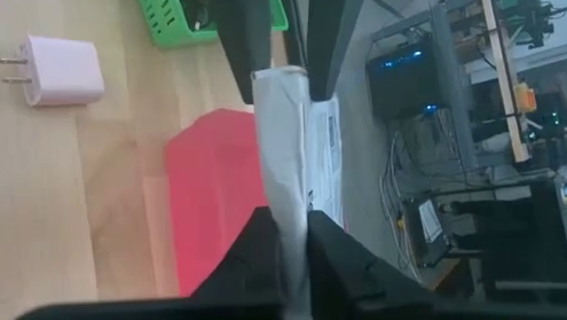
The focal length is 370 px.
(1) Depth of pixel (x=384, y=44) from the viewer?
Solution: ~3.23 metres
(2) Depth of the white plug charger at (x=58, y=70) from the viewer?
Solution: ~0.23 metres
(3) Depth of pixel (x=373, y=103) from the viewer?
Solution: ~2.96 metres
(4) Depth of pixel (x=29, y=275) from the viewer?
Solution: ~0.21 metres
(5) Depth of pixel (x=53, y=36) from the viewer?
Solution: ~0.25 metres
